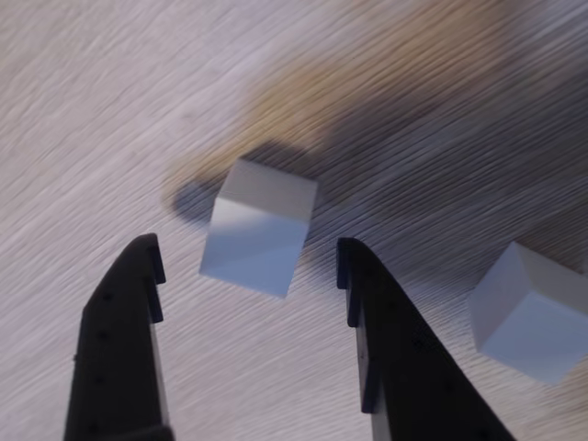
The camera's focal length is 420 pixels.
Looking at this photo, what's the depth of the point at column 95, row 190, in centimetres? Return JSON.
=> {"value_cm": 13.4}
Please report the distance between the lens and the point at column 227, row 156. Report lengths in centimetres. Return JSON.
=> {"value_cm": 12.5}
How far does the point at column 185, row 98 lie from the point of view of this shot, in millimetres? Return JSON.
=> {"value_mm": 120}
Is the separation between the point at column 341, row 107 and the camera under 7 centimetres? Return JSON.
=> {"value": false}
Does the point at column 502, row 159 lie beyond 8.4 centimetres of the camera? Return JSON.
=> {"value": true}
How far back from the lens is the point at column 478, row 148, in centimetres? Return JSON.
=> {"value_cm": 11.2}
